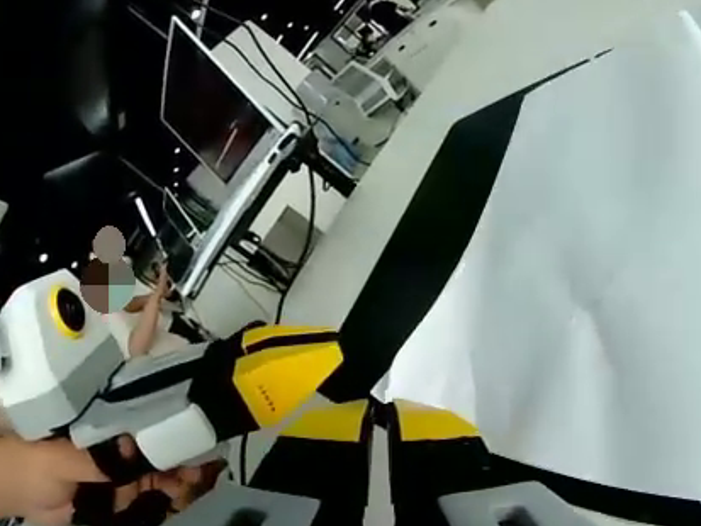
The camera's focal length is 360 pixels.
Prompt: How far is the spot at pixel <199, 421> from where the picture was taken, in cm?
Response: 12.4 centimeters

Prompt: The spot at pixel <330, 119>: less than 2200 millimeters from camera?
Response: No

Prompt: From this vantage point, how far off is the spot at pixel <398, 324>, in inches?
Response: 9.3 inches

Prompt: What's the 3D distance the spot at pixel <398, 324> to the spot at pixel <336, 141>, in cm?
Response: 383.6 centimeters

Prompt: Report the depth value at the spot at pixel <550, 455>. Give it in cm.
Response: 9.7 centimeters

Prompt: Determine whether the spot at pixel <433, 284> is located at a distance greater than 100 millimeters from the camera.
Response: Yes

